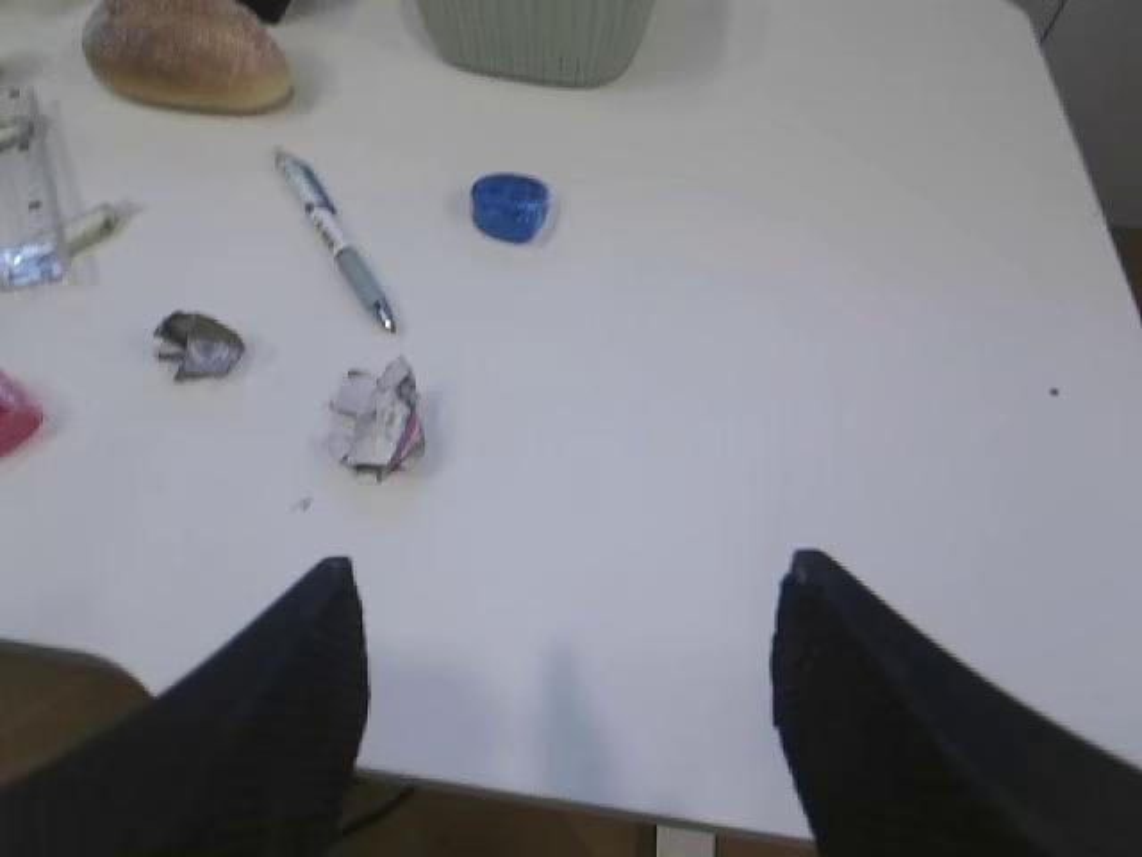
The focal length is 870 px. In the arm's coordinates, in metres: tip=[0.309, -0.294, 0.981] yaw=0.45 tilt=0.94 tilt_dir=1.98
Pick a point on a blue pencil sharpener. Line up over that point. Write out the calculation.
Blue pencil sharpener: pixel (509, 204)
Going straight down, the gripper lands at: (517, 766)
Gap right in the picture ~ -0.008 m
Gap up in the picture ~ 0.273 m
Picture right, in the arm's axes = (cos(yaw), sin(yaw)) = (cos(0.45), sin(0.45)) = (0.900, 0.435)
Picture up, in the arm's axes = (-sin(yaw), cos(yaw)) = (-0.435, 0.900)
Move = gap right * picture right + gap up * picture up = -0.008 * (0.900, 0.435) + 0.273 * (-0.435, 0.900) = (-0.126, 0.242) m
Target = tip + move = (0.309, -0.294) + (-0.126, 0.242) = (0.183, -0.052) m
Length of the move = sqrt((-0.126)**2 + 0.242**2) = 0.273 m
Already lined up (within 0.02 m)? 0.273 >= 0.02, so no
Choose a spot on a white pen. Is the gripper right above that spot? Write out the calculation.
White pen: pixel (295, 170)
Going straight down, the gripper lands at: (517, 766)
Gap right in the picture ~ -0.122 m
Gap up in the picture ~ 0.298 m
Picture right, in the arm's axes = (cos(yaw), sin(yaw)) = (cos(0.45), sin(0.45)) = (0.900, 0.435)
Picture up, in the arm's axes = (-sin(yaw), cos(yaw)) = (-0.435, 0.900)
Move = gap right * picture right + gap up * picture up = -0.122 * (0.900, 0.435) + 0.298 * (-0.435, 0.900) = (-0.239, 0.215) m
Target = tip + move = (0.309, -0.294) + (-0.239, 0.215) = (0.070, -0.079) m
Length of the move = sqrt((-0.239)**2 + 0.215**2) = 0.321 m
Lined up (within 0.02 m)? 0.321 >= 0.02, so no
